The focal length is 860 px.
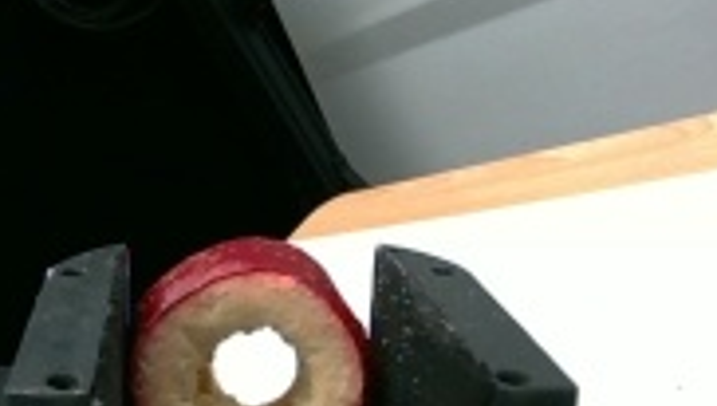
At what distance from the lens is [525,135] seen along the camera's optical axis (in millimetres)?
1754

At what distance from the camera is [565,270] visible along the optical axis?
1.301 ft

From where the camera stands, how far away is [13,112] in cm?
131.6

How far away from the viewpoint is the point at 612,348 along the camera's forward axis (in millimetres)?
335

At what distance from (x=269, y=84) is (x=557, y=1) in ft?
1.65

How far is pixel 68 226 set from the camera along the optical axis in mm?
1364

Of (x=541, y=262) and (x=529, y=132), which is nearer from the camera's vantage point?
(x=541, y=262)

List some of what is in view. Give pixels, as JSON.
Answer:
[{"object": "cored red fruit slice", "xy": [254, 380]}]

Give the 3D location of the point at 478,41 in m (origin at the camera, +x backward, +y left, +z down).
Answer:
(-1.697, -0.212, -0.298)

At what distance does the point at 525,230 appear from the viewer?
444 millimetres

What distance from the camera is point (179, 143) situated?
1537mm

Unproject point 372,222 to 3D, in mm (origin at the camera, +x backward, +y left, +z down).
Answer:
(-588, -7, 14)

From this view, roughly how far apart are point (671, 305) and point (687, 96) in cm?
129.4

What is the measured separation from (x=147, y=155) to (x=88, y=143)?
118mm

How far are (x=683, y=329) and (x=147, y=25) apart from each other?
1.34 metres

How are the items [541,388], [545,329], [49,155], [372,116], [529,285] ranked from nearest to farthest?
[541,388] → [545,329] → [529,285] → [49,155] → [372,116]

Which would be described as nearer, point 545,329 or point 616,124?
point 545,329

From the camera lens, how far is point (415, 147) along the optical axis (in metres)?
1.91
